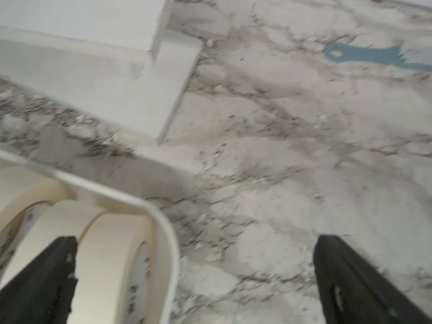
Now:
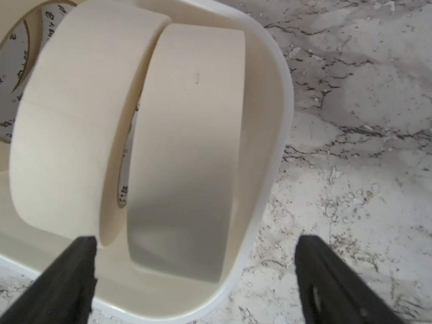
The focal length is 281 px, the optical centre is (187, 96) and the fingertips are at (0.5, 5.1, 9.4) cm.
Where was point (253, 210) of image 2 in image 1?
out of view
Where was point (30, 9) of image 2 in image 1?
[20, 211]
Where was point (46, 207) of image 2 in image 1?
out of view
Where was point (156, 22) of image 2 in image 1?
[93, 214]
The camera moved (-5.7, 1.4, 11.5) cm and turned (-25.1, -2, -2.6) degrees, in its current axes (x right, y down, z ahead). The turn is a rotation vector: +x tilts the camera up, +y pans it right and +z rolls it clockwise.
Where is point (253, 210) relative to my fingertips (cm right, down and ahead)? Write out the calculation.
Match in image 1: out of view, so can't triangulate
Depth ~ 14.6 cm
Right of the camera ~ 3.4 cm
Down from the camera ~ 5.5 cm
From the fingertips = (right, down, depth) - fingertips = (3.4, 5.5, 14.6) - (0.5, 5.1, 9.4) = (2.9, 0.4, 5.2) cm
Between the fingers? no
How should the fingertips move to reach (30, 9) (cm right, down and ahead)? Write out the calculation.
Match in image 1: (20, 211)
Lens distortion: small, but non-square pixels can throw off triangulation
Depth ~ 12.6 cm
Right of the camera ~ -7.1 cm
Down from the camera ~ -3.6 cm
From the fingertips = (right, down, depth) - fingertips = (-7.1, -3.6, 12.6) - (0.5, 5.1, 9.4) = (-7.6, -8.7, 3.2) cm
Between the fingers? no
